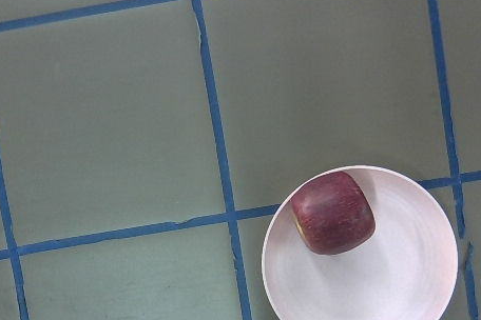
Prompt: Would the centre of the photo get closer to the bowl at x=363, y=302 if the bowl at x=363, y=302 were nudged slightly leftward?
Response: yes

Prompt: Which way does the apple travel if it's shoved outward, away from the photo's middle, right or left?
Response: right

